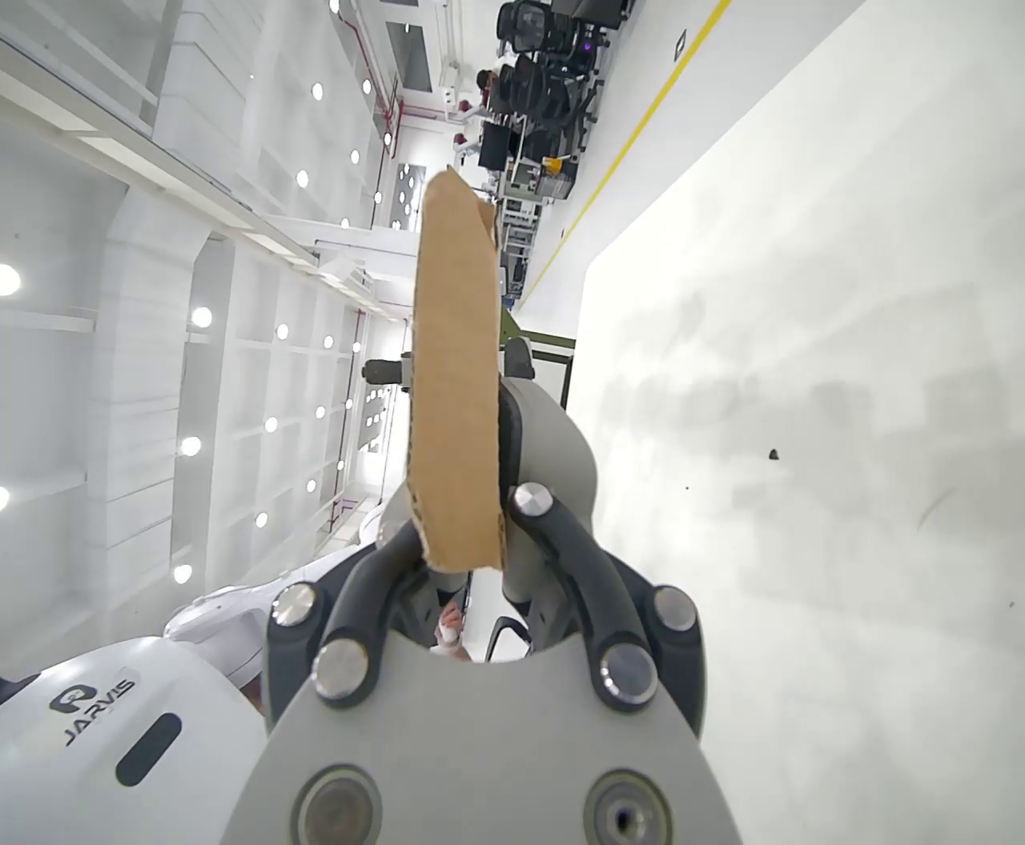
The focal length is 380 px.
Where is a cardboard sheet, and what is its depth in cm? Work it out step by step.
Position in the image: (453, 388)
Endpoints: (448, 169), (457, 571)
Size in the image = sqrt((457 - 448)^2 + (571 - 169)^2) = 402 px
Physical size ≈ 9.4 cm
Depth = focal length * physical size / size in the image = 380 * 9.4 / 402 = 8.9 cm
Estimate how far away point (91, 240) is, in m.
3.212
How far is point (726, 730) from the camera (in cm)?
24.4
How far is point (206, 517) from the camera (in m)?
4.607
